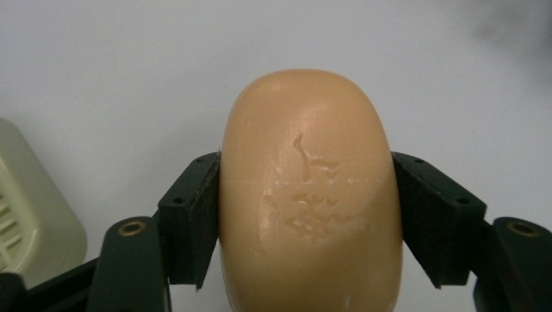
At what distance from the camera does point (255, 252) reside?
0.240 ft

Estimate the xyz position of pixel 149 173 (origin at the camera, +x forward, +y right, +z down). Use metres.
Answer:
(0.169, -0.076, 0.010)

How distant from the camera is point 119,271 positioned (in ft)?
0.18

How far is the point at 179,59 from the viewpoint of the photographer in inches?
8.05

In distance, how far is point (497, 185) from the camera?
0.17m

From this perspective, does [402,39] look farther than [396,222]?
Yes

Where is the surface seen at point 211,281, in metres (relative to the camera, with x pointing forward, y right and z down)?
(0.147, -0.034, 0.065)

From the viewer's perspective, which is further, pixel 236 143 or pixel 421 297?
pixel 421 297

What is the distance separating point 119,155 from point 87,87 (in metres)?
0.06

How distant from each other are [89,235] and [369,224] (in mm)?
151

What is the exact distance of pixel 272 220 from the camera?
0.07m

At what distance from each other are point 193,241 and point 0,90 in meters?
0.21

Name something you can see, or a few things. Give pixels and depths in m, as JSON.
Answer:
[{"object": "pale green soap dish", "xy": [29, 215], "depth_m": 0.124}]

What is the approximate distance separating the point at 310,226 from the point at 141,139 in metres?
0.14

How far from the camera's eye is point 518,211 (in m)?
0.17

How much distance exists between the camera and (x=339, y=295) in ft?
0.24

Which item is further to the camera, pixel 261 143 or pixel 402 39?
pixel 402 39

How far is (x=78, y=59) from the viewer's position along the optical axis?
7.93 inches
